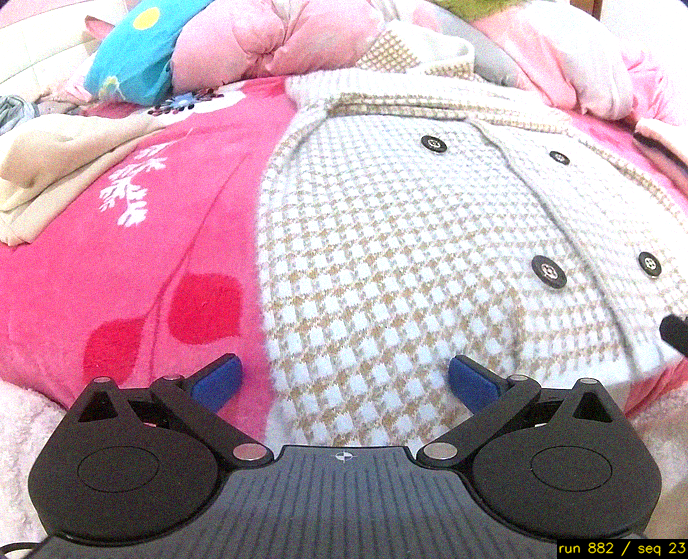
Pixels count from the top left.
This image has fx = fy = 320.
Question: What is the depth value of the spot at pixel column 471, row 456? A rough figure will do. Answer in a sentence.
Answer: Relative to the camera, the spot at pixel column 471, row 456 sits at a depth of 0.06 m.

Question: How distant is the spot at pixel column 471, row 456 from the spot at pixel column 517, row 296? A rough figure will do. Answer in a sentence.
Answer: In the real scene, the spot at pixel column 517, row 296 and the spot at pixel column 471, row 456 are separated by 0.12 m, point to point.

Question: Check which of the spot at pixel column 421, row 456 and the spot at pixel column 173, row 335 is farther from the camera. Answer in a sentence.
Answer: Between the spot at pixel column 421, row 456 and the spot at pixel column 173, row 335, the greater distance from the camera belongs to the spot at pixel column 173, row 335.

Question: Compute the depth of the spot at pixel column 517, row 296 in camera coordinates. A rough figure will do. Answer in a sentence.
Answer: The camera depth at the spot at pixel column 517, row 296 is 0.16 m.

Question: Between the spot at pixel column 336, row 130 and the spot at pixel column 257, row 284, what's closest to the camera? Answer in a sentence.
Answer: Of the spot at pixel column 336, row 130 and the spot at pixel column 257, row 284, the shallower in depth is the spot at pixel column 257, row 284.

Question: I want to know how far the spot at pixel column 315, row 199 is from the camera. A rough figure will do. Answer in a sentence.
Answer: The spot at pixel column 315, row 199 has a depth from the camera of 0.21 m.

